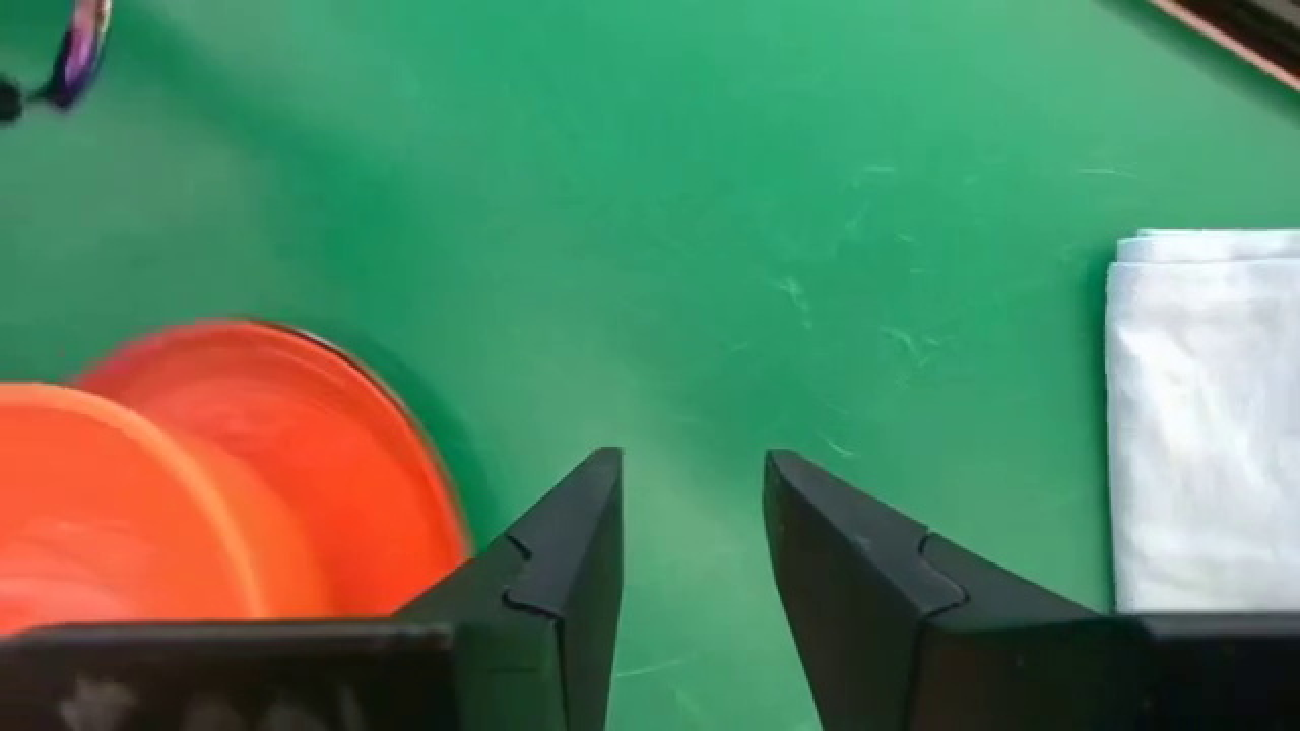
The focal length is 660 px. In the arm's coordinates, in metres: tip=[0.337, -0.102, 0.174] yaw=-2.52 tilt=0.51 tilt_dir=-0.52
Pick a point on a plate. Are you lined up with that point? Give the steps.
Plate: pixel (376, 457)
Where the gripper would land: (769, 452)
Error right in the image ≈ -0.171 m
Error up in the image ≈ -0.004 m
Image right, in the arm's axes = (cos(yaw), sin(yaw)) = (cos(-2.52), sin(-2.52)) = (-0.813, -0.582)
Image up, in the arm's axes = (-sin(yaw), cos(yaw)) = (0.582, -0.813)
Move = error right · image right + error up · image up = -0.171 · (-0.813, -0.582) + (-0.004) · (0.582, -0.813) = (0.137, 0.103) m
Goal = tip + move = (0.337, -0.102) + (0.137, 0.103) = (0.474, 0.001) m
Length of the move = √(0.137² + 0.103²) = 0.171 m
Lined up (within 0.02 m)? 0.171 ≥ 0.02, so no
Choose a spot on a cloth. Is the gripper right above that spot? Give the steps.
Cloth: pixel (1203, 415)
Where the gripper would land: (769, 452)
Error right in the image ≈ 0.161 m
Error up in the image ≈ 0.015 m
Image right, in the arm's axes = (cos(yaw), sin(yaw)) = (cos(-2.52), sin(-2.52)) = (-0.813, -0.582)
Image up, in the arm's axes = (-sin(yaw), cos(yaw)) = (0.582, -0.813)
Move = error right · image right + error up · image up = 0.161 · (-0.813, -0.582) + 0.015 · (0.582, -0.813) = (-0.122, -0.106) m
Goal = tip + move = (0.337, -0.102) + (-0.122, -0.106) = (0.215, -0.208) m
Length of the move = √((-0.122)² + (-0.106)²) = 0.162 m
Lined up (within 0.02 m)? 0.162 ≥ 0.02, so no
